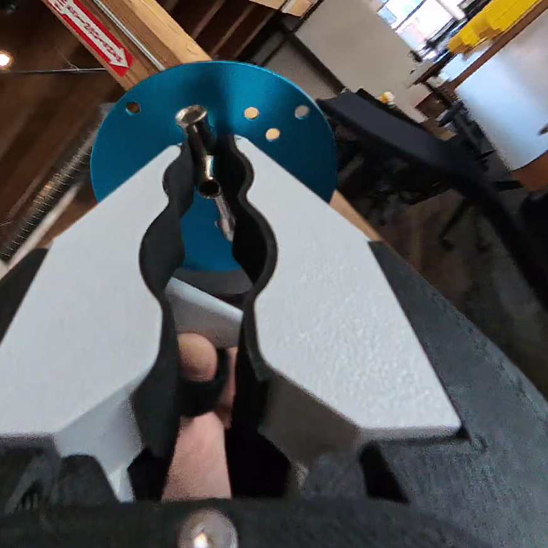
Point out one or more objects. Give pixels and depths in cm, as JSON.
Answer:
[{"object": "small metal screw", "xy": [205, 161], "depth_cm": 14.1}, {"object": "blue disc", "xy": [291, 142], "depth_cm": 14.8}]

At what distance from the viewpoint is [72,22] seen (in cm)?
182.6

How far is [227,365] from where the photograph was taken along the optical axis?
0.22 m

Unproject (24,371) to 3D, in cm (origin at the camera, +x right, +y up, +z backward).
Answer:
(-3.6, -1.3, -7.1)

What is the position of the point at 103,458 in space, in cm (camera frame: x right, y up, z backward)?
(-2.4, -2.4, -7.1)

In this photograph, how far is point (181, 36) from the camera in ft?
6.34

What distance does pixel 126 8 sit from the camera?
175.5 centimetres

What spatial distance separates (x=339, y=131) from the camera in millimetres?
3116

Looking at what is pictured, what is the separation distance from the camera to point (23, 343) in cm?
7.5

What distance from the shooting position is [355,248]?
0.10 meters

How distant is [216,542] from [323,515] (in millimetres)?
11

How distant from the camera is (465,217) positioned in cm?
317.8
